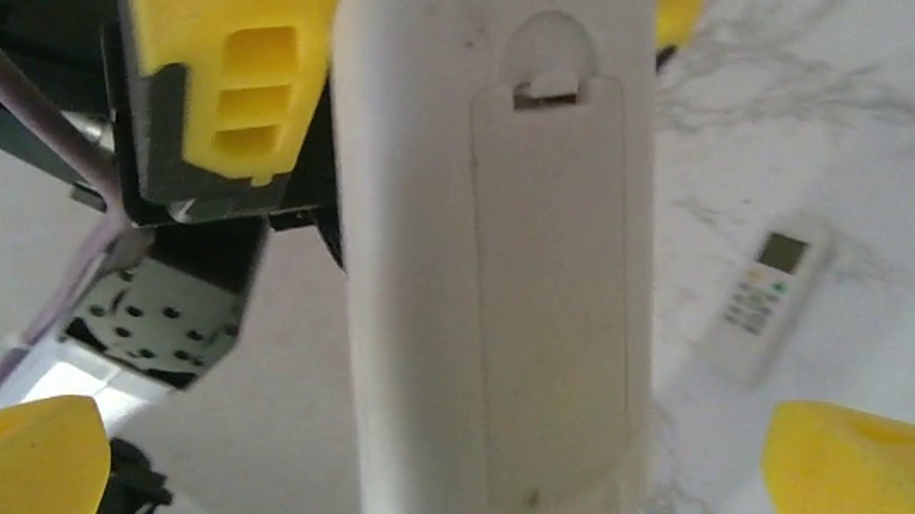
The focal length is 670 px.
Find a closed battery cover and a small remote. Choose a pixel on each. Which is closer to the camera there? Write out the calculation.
Closed battery cover: at (556, 286), depth ≈ 9.4 cm
Small remote: at (762, 300), depth ≈ 50.7 cm
Compare the depths: 9.4 < 50.7
Closer: closed battery cover
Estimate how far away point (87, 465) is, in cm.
9.0
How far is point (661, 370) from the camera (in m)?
0.575
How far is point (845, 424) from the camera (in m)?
0.080
